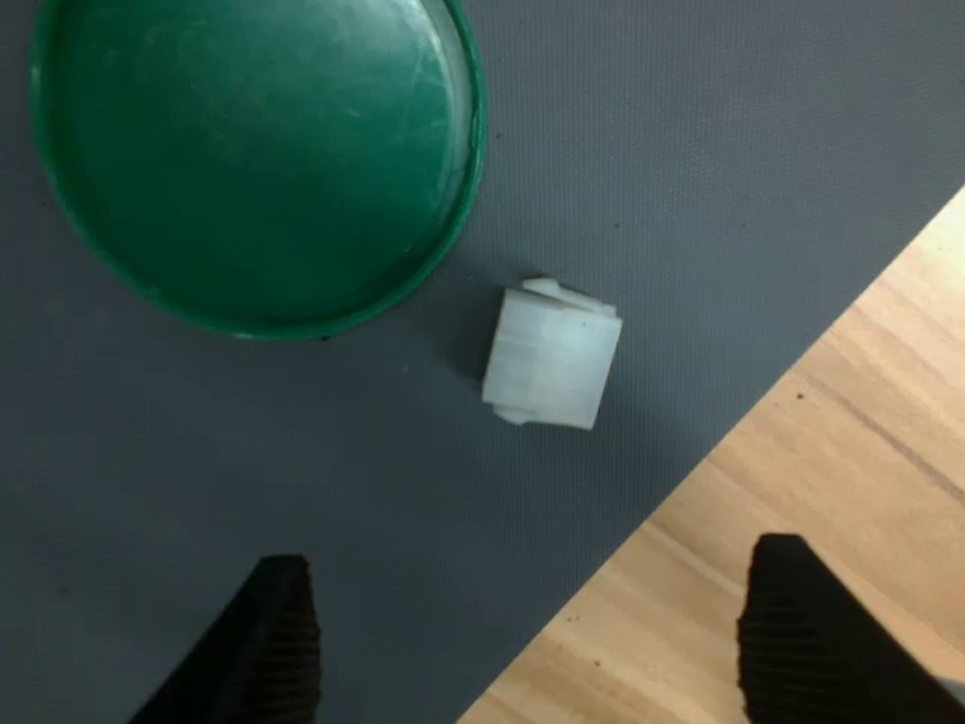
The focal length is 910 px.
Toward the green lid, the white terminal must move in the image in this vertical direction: up.
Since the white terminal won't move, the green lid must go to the right in the image to meet it.
